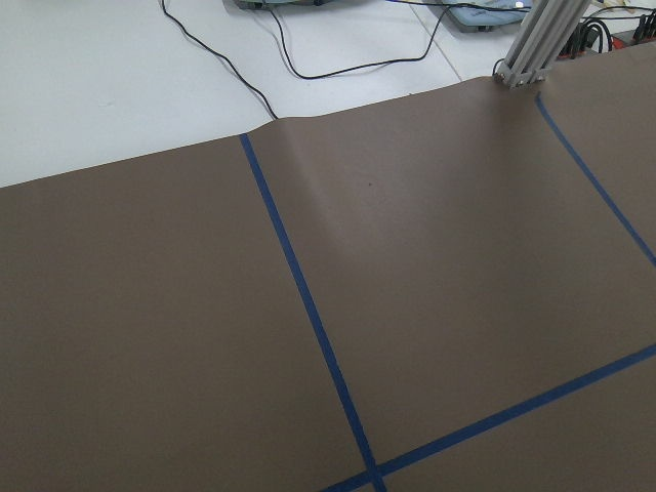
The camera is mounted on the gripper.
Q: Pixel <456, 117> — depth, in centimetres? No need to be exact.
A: 62 centimetres.
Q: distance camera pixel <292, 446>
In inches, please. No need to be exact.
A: 17 inches.
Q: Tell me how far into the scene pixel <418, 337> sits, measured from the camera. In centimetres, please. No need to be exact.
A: 48 centimetres.
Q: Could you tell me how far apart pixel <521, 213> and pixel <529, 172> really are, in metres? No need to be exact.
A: 0.07 metres.
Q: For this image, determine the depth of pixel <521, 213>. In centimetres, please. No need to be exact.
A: 56 centimetres.
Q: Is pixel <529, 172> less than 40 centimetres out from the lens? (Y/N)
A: N.
